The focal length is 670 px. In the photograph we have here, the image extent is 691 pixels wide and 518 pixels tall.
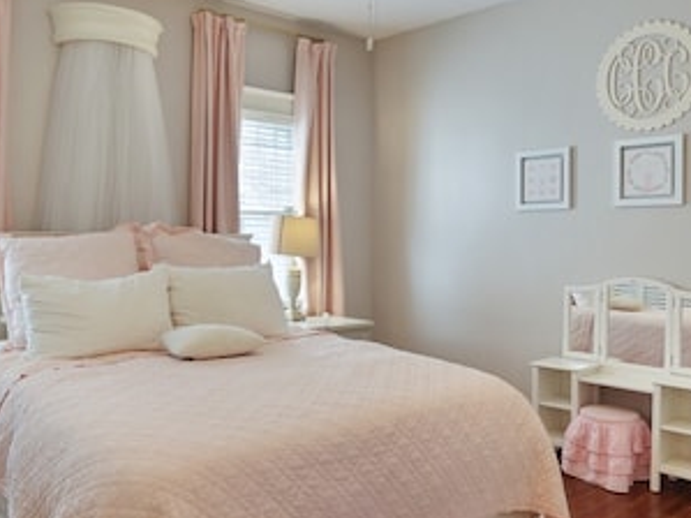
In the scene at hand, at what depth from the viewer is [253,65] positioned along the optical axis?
14.0 ft

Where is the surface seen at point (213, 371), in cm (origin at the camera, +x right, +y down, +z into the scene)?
(-47, 40, 238)

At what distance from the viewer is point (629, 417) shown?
3354 mm

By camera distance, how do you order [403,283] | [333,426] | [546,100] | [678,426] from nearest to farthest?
[333,426]
[678,426]
[546,100]
[403,283]

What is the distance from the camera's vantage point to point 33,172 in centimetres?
339

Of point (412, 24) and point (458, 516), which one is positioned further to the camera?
point (412, 24)

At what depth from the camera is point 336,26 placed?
458 centimetres

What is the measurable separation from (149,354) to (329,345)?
0.76m

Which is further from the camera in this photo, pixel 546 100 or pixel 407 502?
pixel 546 100

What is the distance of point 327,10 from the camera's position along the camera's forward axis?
4237 millimetres

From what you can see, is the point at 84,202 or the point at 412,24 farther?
the point at 412,24

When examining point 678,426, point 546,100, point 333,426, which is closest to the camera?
point 333,426

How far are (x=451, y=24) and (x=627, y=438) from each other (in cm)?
274

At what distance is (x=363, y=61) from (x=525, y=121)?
1432mm

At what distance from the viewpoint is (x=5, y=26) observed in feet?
10.4

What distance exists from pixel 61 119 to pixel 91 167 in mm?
280

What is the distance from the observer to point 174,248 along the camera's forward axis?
3354 mm

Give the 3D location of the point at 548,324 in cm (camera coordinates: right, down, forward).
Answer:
(119, 38, 392)

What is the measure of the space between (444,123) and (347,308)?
57.8 inches

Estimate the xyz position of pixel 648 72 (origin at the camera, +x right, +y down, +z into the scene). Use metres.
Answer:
(1.57, -0.97, 3.46)

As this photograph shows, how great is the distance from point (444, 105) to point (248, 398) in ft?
9.79

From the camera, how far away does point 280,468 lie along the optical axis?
5.55 feet

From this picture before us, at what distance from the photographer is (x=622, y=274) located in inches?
142
